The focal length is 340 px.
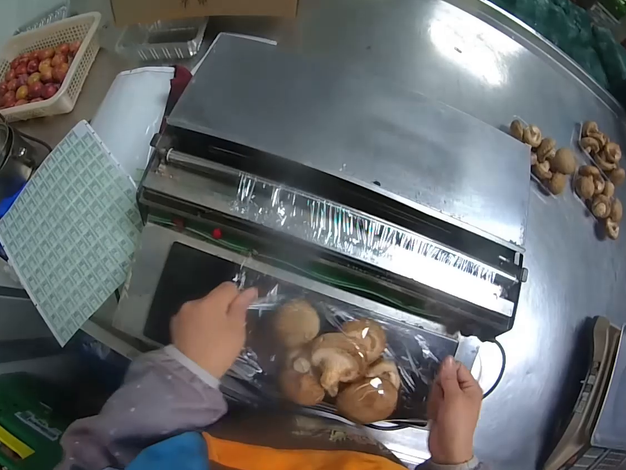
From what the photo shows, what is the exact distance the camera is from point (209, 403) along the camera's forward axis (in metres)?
0.271

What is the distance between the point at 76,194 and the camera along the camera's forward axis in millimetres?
464

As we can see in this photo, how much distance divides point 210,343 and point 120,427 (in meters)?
0.121

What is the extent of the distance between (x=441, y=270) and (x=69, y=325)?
0.549 m

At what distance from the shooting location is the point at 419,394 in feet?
1.218

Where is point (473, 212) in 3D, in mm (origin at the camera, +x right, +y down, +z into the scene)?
(203, -31, 402)

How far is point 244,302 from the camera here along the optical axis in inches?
13.69

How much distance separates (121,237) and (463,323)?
20.02 inches

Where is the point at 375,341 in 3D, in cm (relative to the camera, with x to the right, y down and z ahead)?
(6.9, 11.5, 35.8)

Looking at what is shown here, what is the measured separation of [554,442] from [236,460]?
2.139ft

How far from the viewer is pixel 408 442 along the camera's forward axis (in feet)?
1.552

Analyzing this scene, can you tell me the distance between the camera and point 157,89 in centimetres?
51.3

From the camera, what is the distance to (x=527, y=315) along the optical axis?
0.547 metres

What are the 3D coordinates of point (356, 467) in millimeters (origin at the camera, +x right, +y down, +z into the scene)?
(38, 182, 225)

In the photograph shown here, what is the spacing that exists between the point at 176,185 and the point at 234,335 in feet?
0.594

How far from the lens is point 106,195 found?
1.554 ft

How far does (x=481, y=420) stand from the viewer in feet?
1.625

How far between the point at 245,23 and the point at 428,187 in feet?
1.792
